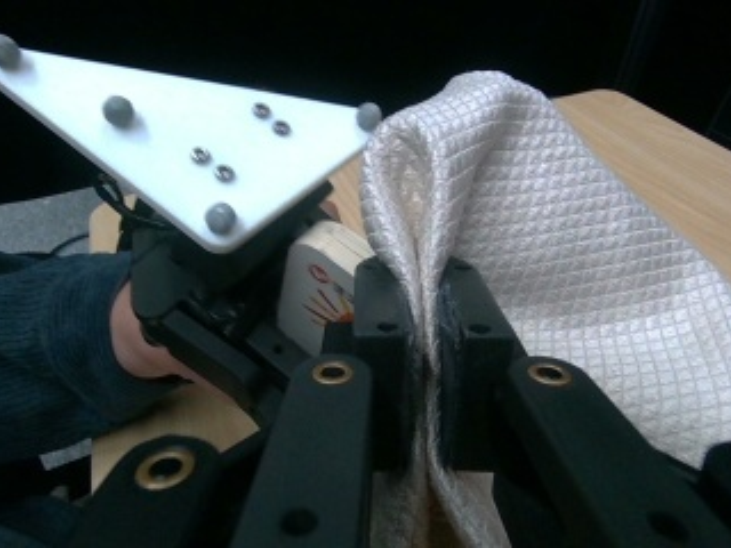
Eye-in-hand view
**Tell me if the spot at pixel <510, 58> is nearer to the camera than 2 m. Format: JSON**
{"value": true}

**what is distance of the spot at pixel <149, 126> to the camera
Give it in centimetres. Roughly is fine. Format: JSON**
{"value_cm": 11}

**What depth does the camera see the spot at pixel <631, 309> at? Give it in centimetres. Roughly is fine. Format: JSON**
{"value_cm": 16}

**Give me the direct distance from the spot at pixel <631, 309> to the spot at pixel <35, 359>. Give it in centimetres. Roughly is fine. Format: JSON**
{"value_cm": 24}

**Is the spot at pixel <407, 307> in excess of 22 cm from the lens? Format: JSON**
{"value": false}

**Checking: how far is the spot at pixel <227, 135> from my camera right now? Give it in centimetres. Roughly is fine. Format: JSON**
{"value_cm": 12}

